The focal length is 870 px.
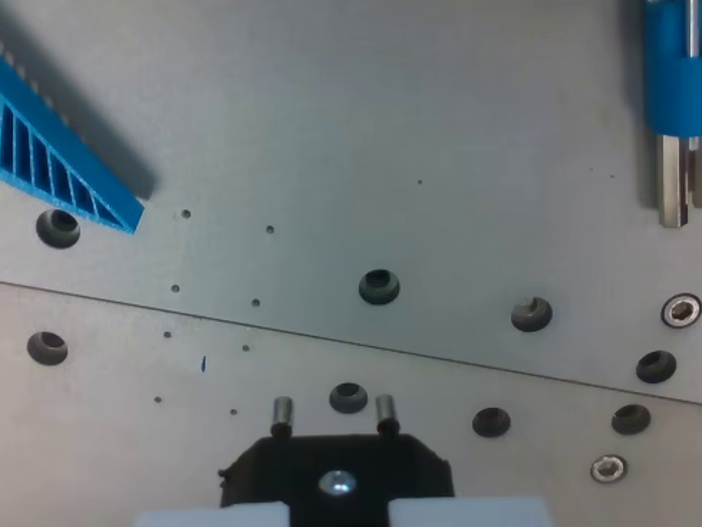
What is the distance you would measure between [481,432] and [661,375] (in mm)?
86

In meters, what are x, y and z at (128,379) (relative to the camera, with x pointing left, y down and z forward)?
(0.103, 0.054, 0.397)

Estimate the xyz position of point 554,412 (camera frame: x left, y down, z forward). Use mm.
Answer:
(-96, 71, 414)

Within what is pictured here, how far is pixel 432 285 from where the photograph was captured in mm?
383

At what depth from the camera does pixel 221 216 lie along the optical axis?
365 millimetres

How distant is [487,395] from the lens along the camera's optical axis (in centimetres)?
40.8

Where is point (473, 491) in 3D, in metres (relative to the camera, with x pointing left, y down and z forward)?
(-0.060, 0.113, 0.431)

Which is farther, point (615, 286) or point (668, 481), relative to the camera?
point (668, 481)

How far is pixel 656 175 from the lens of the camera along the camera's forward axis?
1.174 feet

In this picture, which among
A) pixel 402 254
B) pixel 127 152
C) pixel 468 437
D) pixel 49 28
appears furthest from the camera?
pixel 468 437

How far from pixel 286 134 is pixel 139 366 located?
0.129 metres

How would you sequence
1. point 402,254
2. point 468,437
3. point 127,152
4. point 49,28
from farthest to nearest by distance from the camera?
point 468,437
point 402,254
point 127,152
point 49,28

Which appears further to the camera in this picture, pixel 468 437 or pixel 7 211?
pixel 468 437

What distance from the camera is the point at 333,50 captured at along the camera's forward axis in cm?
34.0

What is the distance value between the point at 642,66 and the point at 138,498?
0.985 feet

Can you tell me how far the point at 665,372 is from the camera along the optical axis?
16.03 inches

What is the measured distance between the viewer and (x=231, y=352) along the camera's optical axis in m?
0.393

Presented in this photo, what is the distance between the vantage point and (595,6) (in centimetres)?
33.8

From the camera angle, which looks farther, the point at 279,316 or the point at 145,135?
the point at 279,316

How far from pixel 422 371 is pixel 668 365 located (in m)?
0.112

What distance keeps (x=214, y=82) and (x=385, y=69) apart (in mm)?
67

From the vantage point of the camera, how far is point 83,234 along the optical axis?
14.45 inches

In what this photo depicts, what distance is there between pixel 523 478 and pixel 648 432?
2.47 inches
